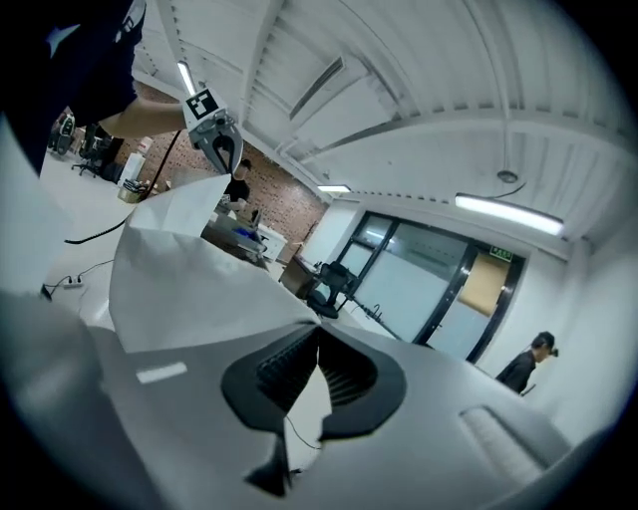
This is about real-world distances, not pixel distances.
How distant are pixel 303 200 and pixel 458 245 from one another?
12.924 ft

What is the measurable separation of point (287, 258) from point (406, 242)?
329.9 centimetres

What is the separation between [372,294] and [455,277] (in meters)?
1.534

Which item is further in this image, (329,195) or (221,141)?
(329,195)

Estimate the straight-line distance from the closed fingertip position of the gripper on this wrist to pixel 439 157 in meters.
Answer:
2.310

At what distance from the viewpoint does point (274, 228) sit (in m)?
4.154

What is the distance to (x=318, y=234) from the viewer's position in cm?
453.3

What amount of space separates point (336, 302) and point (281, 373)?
2.534 m

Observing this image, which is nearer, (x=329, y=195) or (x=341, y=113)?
(x=341, y=113)

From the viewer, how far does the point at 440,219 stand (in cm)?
219.9

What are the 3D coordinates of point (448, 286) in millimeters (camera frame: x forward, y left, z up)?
(1941, -2060, -602)

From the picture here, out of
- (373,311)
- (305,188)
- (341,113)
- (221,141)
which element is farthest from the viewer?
(305,188)

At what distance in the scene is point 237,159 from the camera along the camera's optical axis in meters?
0.283

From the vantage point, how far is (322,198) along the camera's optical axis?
4590mm

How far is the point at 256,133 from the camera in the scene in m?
3.067

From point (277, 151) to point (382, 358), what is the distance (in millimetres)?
4259

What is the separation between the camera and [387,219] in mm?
3389

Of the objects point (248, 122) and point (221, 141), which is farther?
point (248, 122)

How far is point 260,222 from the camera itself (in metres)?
3.903

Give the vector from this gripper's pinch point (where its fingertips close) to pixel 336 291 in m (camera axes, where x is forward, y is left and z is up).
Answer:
(2.314, -0.286, -0.650)

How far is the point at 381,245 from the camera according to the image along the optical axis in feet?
10.416

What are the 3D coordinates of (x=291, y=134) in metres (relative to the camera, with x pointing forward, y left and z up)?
(2.351, 0.513, 2.096)

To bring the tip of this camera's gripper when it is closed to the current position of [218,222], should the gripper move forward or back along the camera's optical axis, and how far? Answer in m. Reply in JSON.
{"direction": "forward", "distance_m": 0.593}

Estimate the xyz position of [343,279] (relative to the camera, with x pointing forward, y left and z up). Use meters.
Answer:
(2.504, -0.406, -0.519)

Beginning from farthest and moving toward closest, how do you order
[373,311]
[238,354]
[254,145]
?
[254,145] > [373,311] > [238,354]

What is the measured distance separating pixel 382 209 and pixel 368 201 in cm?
39.3

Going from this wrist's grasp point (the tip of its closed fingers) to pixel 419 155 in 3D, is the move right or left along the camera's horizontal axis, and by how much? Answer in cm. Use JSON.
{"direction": "right", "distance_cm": 133.1}
